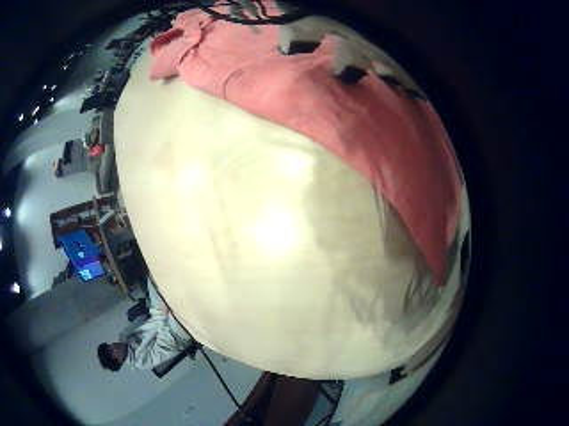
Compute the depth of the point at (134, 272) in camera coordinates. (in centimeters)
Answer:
150.4
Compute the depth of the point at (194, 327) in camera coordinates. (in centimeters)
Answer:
24.6
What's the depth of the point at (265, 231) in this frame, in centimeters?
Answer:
8.8
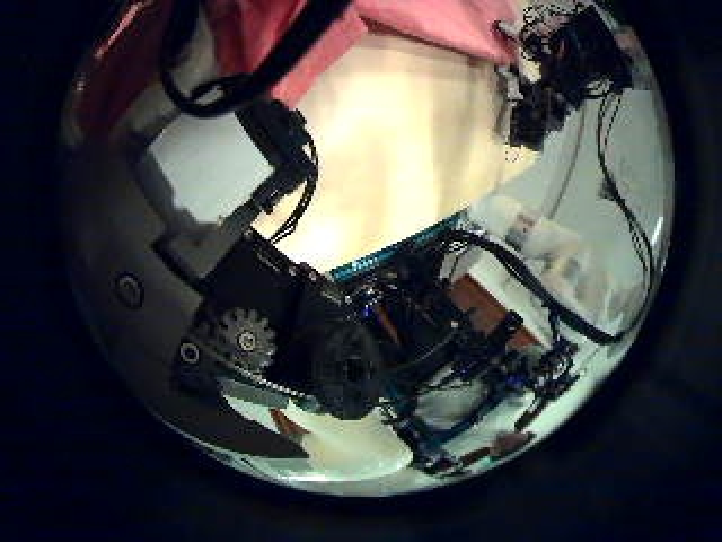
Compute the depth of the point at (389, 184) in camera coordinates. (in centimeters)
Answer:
18.0
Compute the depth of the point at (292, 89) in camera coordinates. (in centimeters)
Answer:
9.4
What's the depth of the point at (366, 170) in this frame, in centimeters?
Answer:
16.0
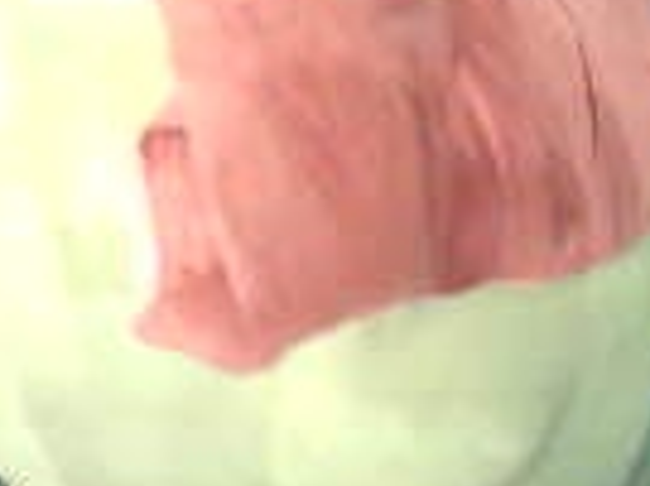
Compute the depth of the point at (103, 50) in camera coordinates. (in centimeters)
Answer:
15.5
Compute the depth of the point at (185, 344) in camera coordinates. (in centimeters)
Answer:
10.0
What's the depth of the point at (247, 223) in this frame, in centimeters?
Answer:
9.8
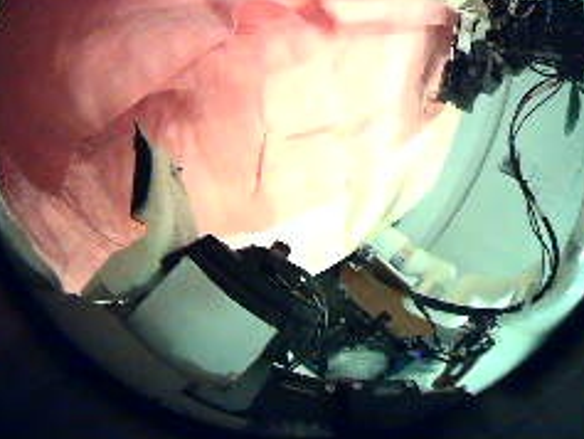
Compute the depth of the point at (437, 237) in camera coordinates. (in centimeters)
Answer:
133.9
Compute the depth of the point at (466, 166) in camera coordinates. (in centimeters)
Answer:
86.1
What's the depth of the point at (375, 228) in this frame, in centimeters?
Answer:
51.8
